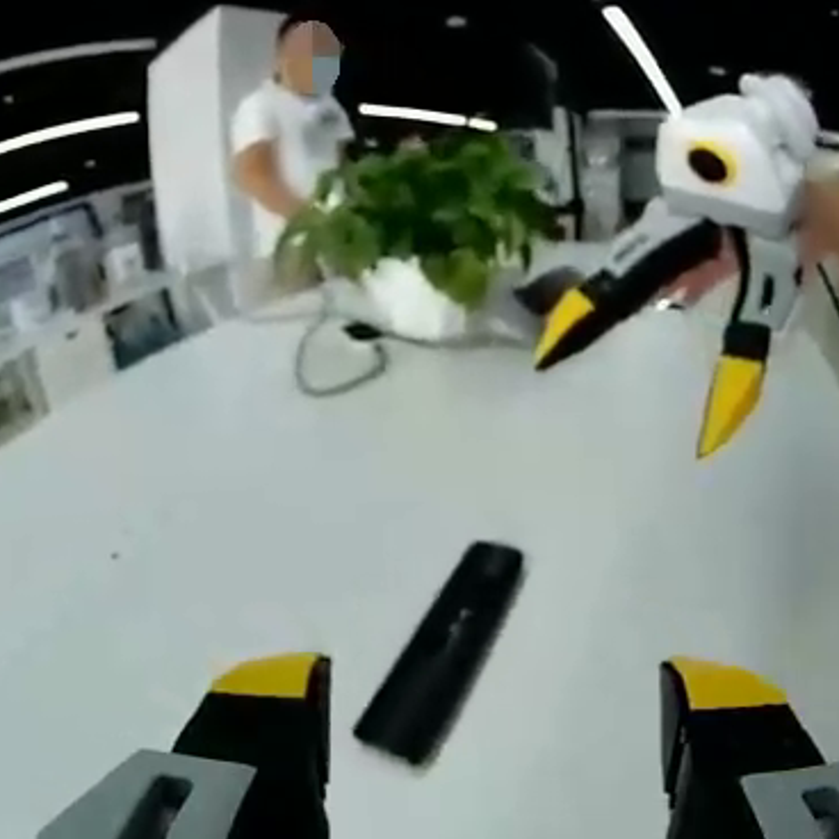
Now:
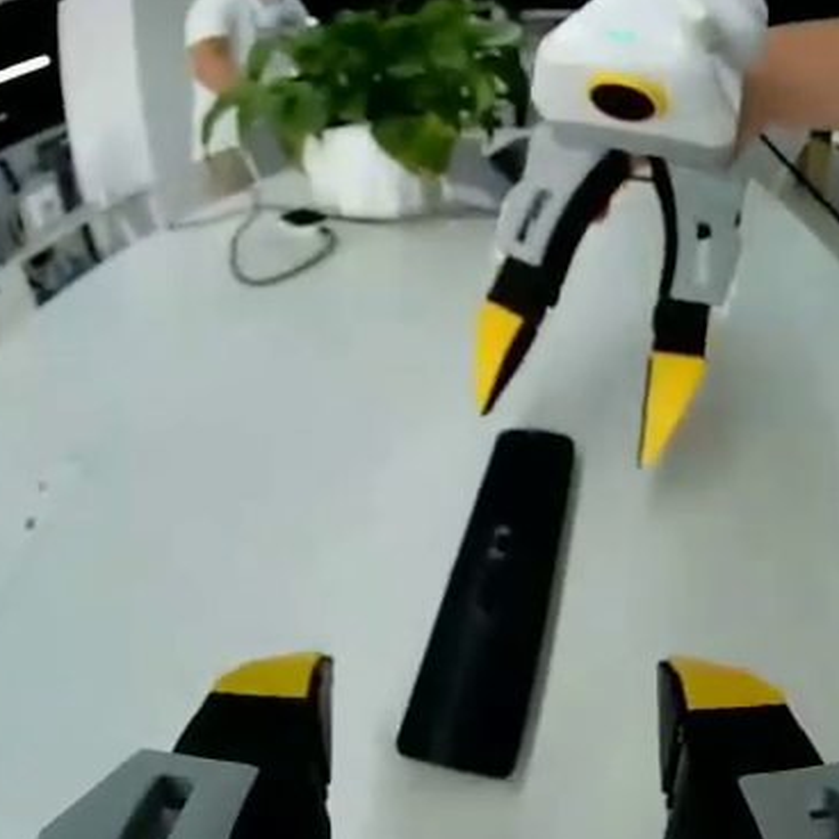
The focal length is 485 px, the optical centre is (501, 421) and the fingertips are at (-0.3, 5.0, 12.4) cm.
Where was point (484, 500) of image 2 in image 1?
[454, 585]
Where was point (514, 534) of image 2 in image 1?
[472, 612]
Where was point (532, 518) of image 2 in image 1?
[485, 603]
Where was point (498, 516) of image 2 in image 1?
[464, 604]
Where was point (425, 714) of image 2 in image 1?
[380, 711]
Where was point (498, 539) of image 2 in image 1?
[460, 613]
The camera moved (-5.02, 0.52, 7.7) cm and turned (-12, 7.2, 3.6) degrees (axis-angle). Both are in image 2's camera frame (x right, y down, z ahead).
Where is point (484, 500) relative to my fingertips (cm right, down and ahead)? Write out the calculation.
Match in image 1: (454, 585)
Lens distortion: small
Without the rotation = (454, 585) rotated by (12, -7.2, -3.6) degrees = (402, 484)
Disparity in x = 402 - 484 = -82 px
Pixels from centre = 402 - 501 = -99 px
Depth = (focal length * move right - pixels from centre * move ahead) / disparity = (485 * (-5.02) - (-99) * 7.7) / (-82) = (-2434.7 - (-762.3)) / (-82) = -1672.4 / (-82) = 20.4 cm
Right of the camera = (x - centre x) * depth / focal length = (484 - 501) * 20.4 / 485 = -0.7 cm
Down from the camera = (y - centre y) * depth / focal length = (500 - 421) * 20.4 / 485 = 3.3 cm
Offset = (right, down, depth) - fingertips = (-0.7, 3.3, 20.4) - (-0.3, 5.0, 12.4) = (-0.4, -1.7, 8.0) cm
If I closed now, would that point be between the fingertips? no
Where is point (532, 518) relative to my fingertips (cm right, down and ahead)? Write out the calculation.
Match in image 1: (485, 603)
Lens distortion: small
Without the rotation = (485, 603) rotated by (12, -7.2, -3.6) degrees = (434, 498)
Disparity in x = 434 - 532 = -98 px
Pixels from centre = 434 - 501 = -67 px
Depth = (focal length * move right - pixels from centre * move ahead) / disparity = (485 * (-5.02) - (-67) * 7.7) / (-98) = (-2434.7 - (-515.9)) / (-98) = -1918.8 / (-98) = 19.6 cm
Right of the camera = (x - centre x) * depth / focal length = (532 - 501) * 19.6 / 485 = 1.3 cm
Down from the camera = (y - centre y) * depth / focal length = (518 - 421) * 19.6 / 485 = 3.9 cm
Offset = (right, down, depth) - fingertips = (1.3, 3.9, 19.6) - (-0.3, 5.0, 12.4) = (1.6, -1.1, 7.2) cm
If I closed now, would that point be between the fingertips? no
